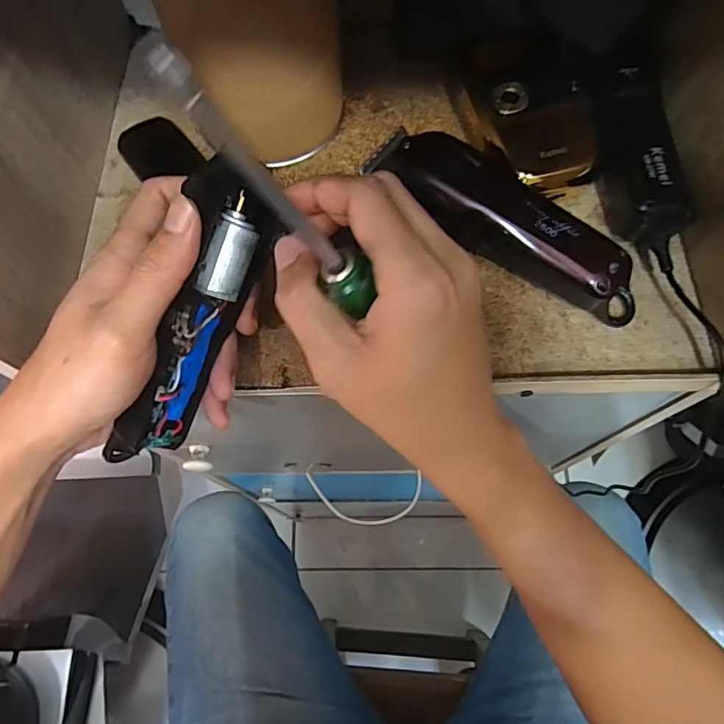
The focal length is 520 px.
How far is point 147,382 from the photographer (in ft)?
0.807

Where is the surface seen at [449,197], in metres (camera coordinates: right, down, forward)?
(0.051, -0.095, 0.298)

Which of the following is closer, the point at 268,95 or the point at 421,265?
the point at 421,265

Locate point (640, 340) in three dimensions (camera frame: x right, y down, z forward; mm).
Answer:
(160, -12, 297)

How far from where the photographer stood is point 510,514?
0.799ft

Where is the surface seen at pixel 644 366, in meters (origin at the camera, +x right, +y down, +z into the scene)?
(0.159, 0.003, 0.292)

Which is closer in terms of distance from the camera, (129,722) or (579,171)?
(579,171)

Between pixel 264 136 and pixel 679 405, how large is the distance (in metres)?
0.314

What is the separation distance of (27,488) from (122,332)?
0.316ft

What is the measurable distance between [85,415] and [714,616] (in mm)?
1152

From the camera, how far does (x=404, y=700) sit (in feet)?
1.877

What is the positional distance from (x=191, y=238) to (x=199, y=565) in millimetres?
485

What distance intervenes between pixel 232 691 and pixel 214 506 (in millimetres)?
217

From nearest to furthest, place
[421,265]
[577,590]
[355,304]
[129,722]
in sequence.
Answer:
[421,265]
[355,304]
[577,590]
[129,722]

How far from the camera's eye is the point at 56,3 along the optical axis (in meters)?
0.304

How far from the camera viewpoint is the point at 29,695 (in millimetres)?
557

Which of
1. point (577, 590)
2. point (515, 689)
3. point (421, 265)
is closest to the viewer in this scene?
point (421, 265)

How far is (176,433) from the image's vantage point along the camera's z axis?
28.0cm

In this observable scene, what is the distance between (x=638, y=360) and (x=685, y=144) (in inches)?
5.56

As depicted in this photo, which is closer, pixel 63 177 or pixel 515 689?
pixel 63 177

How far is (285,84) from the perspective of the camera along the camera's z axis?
0.299 m

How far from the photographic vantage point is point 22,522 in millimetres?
260

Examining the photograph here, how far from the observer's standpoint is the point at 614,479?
1.075 m
